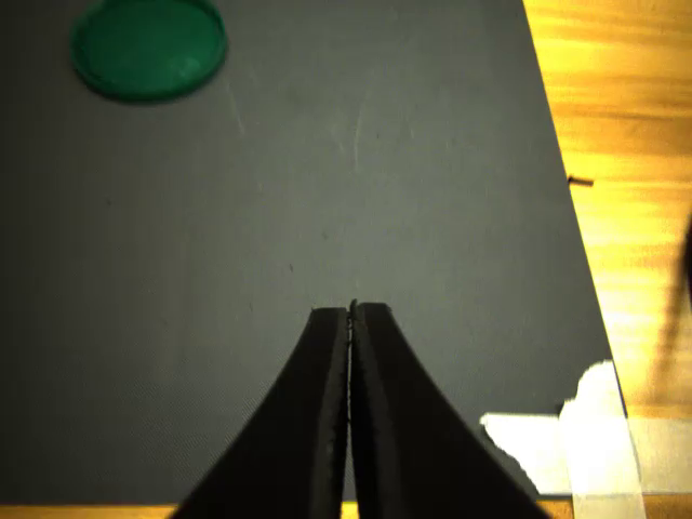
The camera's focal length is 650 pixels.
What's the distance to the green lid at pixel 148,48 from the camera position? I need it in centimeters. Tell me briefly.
Around 30.5cm.

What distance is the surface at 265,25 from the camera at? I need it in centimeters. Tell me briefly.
The depth is 32.5cm.

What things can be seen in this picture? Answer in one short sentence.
A green oval dish or lid, a dark mat, pale tape, a wooden surface, a small dark bit on the wood, a dark object at the right edge and the gripper's black jaws are in view.

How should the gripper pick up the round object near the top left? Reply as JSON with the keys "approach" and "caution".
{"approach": "Open the jaws, move over its edge and close gently on the rim", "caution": "It looks shallow, so avoid pressing hard into the mat"}

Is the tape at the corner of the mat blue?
No, the tape is white.

